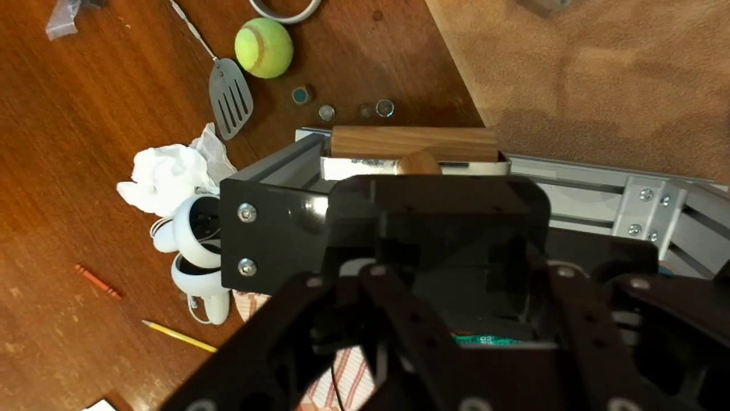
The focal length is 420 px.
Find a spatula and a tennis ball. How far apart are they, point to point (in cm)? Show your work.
Spatula: pixel (231, 100), depth ~ 50.3 cm
Tennis ball: pixel (264, 47), depth ~ 44.3 cm
Offset in the image plane ~ 6.8 cm
Depth offset = 50.3 - 44.3 = 6.0 cm
Total distance = sqrt(offset in the image plane**2 + depth offset**2) = sqrt(6.8**2 + 6.0**2) = 9.1 cm
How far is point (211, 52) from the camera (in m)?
0.508
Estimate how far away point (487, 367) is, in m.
0.089
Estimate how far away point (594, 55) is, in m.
0.450
